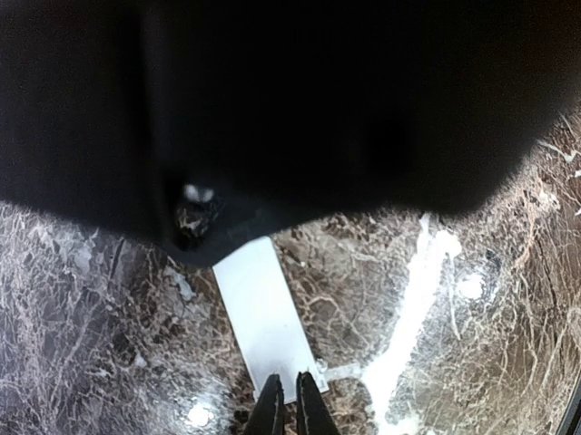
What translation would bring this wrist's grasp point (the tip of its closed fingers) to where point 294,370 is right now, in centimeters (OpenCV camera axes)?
(0.2, 0.2, 1.2)

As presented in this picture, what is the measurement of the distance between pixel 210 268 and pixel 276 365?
0.04 metres

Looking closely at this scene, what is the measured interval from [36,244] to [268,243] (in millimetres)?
117

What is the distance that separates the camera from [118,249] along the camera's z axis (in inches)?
4.66

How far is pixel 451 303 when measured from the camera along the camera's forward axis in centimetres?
10.7

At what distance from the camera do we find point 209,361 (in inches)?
4.21

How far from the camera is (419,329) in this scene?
105mm

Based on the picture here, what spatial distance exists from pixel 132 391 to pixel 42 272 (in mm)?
72

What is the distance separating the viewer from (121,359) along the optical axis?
0.11m

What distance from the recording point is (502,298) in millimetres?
105

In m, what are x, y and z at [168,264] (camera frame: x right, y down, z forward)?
(-0.045, 0.018, 0.116)

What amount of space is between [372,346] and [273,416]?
5.3cm

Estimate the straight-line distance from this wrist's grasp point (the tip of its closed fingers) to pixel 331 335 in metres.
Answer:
0.02

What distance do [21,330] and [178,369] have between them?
0.302ft

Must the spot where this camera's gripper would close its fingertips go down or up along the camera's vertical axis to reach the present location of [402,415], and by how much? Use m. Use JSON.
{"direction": "down", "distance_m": 0.022}

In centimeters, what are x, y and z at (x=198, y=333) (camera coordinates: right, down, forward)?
(-3.2, 4.3, 11.0)

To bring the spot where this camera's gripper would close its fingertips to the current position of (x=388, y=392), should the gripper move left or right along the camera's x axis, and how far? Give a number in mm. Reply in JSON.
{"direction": "right", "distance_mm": 38}

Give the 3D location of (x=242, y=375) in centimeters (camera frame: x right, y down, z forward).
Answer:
(-1.5, 5.9, 10.5)

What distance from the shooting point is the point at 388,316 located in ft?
0.35

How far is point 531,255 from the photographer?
0.11 meters

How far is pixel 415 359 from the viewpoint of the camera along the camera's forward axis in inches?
4.05

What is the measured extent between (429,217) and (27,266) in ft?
0.62
